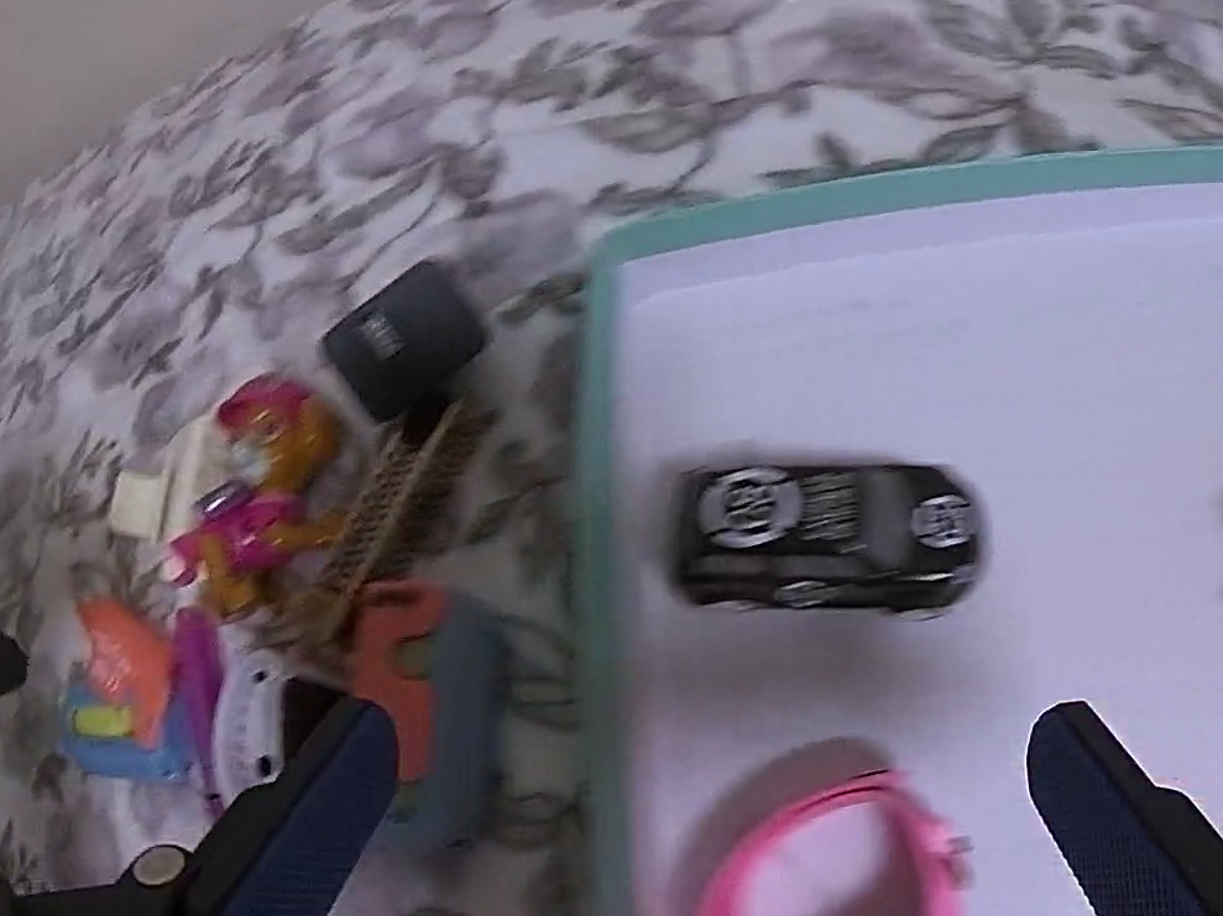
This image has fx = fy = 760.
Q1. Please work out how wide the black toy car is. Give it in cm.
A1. ~3.1cm.

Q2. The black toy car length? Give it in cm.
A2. ~6.6cm.

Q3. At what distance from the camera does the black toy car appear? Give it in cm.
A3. ~15.6cm.

